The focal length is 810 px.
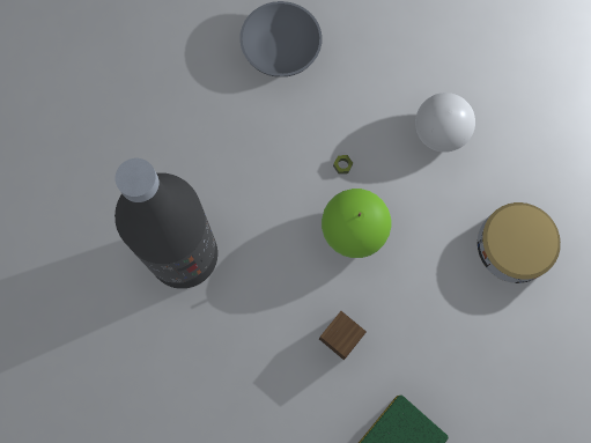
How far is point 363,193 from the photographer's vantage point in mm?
857

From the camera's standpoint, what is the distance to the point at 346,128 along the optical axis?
3.072ft

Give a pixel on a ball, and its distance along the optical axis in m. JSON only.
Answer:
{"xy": [445, 122], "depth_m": 0.872}

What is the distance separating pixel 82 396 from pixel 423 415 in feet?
1.163

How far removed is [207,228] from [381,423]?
0.269 m

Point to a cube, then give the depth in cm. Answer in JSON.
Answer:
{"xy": [342, 334], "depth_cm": 84.8}

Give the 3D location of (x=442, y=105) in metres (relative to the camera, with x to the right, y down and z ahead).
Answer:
(0.160, -0.126, 0.876)

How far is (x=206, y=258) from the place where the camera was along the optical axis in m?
0.822

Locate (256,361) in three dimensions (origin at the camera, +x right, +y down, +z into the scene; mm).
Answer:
(-42, 148, 875)

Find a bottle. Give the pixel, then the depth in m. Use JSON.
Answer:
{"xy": [164, 224], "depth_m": 0.679}

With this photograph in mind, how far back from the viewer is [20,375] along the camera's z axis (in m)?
0.869

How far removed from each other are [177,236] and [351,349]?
0.246 metres

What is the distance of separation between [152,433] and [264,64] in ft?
1.403

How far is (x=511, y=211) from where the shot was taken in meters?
0.880

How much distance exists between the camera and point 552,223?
0.878 meters

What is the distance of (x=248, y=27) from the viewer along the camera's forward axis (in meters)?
0.941

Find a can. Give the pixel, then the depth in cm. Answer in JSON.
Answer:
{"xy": [518, 243], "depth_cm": 87.2}

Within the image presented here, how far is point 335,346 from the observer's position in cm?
84.5
